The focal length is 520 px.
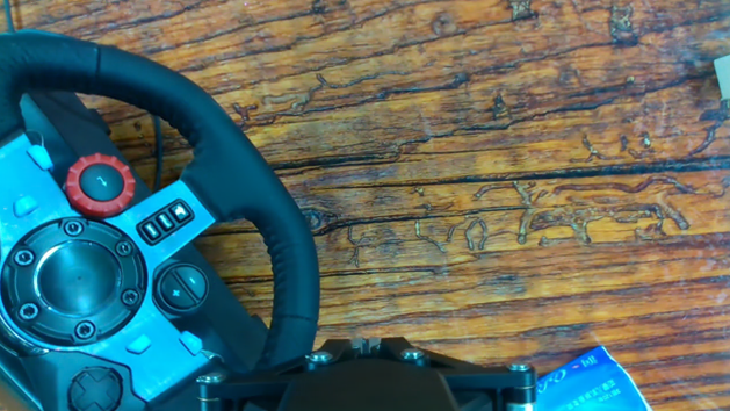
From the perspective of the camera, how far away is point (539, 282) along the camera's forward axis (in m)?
0.44

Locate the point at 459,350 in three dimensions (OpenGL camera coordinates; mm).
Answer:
(82, -126, -455)

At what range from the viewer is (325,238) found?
1.463ft

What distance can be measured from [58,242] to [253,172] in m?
0.12

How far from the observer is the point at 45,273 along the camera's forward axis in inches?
11.03

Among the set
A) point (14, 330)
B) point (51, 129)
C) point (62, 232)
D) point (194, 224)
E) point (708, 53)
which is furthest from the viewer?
point (708, 53)

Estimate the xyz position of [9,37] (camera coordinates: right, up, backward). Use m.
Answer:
(-0.193, 0.091, -0.287)

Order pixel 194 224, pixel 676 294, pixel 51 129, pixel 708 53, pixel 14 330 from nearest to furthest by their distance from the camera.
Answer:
pixel 14 330 → pixel 194 224 → pixel 51 129 → pixel 708 53 → pixel 676 294

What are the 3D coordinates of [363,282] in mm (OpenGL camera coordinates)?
(-1, -67, -450)

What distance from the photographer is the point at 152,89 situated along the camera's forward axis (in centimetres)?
32.3

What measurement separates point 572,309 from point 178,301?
0.32m

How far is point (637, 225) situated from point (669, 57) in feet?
0.43

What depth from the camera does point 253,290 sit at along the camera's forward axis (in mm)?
459

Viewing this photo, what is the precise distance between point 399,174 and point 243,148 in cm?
14.0

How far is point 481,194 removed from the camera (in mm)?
430

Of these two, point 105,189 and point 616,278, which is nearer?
point 105,189

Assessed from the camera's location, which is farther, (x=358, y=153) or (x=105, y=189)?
(x=358, y=153)

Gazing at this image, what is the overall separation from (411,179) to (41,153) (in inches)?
10.13

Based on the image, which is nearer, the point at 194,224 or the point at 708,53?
the point at 194,224

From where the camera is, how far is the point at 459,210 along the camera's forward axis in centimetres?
43.3

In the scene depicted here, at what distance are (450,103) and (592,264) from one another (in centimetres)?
17.7

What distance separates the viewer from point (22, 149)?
288 millimetres

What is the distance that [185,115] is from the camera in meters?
0.33
